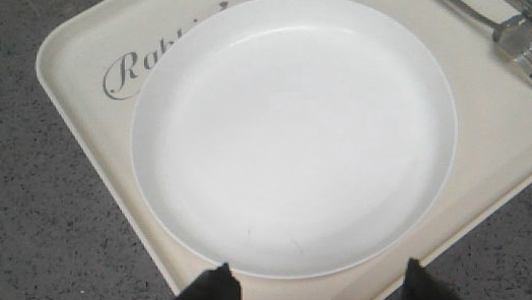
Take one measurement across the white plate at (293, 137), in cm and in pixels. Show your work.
Physical span ≈ 18.3 cm
Opposite edges: (132, 136), (455, 136)
Span in pixels = 455 - 132 = 323 px
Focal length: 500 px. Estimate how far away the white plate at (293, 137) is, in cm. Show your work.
Depth = focal length * physical span / span in pixels = 500 * 18.3 / 323 = 28.3 cm
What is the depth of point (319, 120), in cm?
30.4
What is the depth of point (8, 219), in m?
0.291
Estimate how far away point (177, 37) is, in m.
0.336
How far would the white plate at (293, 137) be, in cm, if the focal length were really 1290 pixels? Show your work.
Depth = focal length * physical span / span in pixels = 1290 * 18.3 / 323 = 73.1 cm
